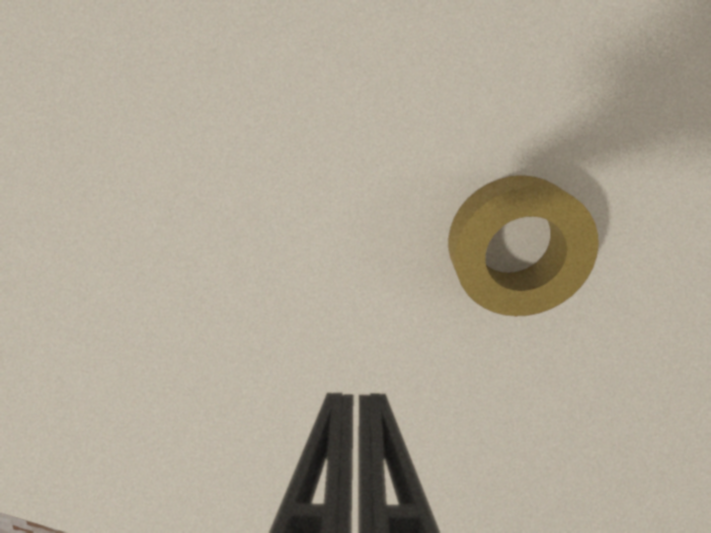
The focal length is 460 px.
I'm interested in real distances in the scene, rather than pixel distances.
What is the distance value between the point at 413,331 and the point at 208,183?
0.378 feet

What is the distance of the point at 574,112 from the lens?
0.178 metres

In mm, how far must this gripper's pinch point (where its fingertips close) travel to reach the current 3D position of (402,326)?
121

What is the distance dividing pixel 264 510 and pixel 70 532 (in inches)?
5.04

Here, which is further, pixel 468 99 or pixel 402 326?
pixel 402 326

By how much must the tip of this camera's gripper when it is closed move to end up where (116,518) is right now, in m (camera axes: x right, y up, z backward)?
(-0.148, -0.124, -0.182)

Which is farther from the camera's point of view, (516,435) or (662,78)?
(516,435)

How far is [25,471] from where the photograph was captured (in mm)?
268

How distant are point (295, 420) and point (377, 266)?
0.100 m

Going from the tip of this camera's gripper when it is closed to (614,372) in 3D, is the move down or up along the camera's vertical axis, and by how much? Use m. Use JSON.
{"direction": "down", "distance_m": 0.021}

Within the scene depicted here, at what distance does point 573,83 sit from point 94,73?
0.185m

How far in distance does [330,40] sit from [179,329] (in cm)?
14.9

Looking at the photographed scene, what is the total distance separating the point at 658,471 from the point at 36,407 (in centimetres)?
34.1

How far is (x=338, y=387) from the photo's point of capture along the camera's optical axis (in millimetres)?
235

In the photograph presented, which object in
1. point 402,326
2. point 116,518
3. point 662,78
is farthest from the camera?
point 116,518

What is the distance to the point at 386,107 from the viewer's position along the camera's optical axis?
0.179 meters

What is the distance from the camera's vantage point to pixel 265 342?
0.226m

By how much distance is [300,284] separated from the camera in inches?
8.35

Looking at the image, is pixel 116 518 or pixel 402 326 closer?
pixel 402 326

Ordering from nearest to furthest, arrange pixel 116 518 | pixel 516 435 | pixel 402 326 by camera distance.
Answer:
pixel 402 326, pixel 516 435, pixel 116 518

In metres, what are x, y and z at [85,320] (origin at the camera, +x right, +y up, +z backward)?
(-0.133, -0.026, -0.224)

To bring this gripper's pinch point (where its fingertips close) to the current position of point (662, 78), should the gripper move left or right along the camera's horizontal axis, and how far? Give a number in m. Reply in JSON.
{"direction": "right", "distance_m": 0.115}

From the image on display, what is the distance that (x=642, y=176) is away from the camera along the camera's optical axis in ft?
0.612

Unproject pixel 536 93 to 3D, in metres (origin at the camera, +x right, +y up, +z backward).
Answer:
(0.070, 0.067, -0.175)

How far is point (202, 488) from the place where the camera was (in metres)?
0.268

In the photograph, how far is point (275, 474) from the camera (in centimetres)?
26.1

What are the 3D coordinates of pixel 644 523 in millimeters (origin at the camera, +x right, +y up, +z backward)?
(169, -150, -266)
